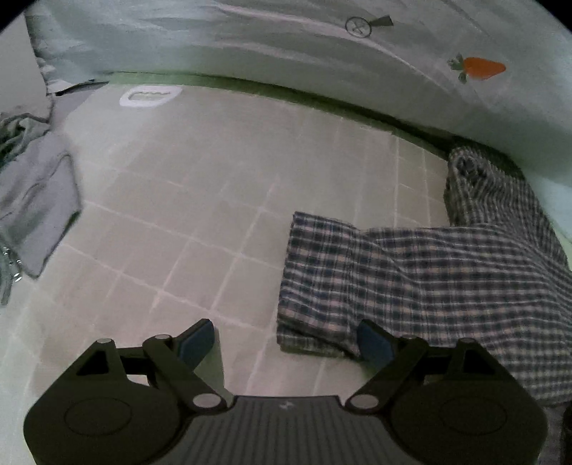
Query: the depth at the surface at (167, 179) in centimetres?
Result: It's 20.9 cm away.
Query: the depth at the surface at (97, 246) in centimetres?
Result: It's 17.0 cm away.
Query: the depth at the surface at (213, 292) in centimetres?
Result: It's 16.6 cm away.
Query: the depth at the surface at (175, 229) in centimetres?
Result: It's 18.6 cm away.
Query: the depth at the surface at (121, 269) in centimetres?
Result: It's 16.4 cm away.
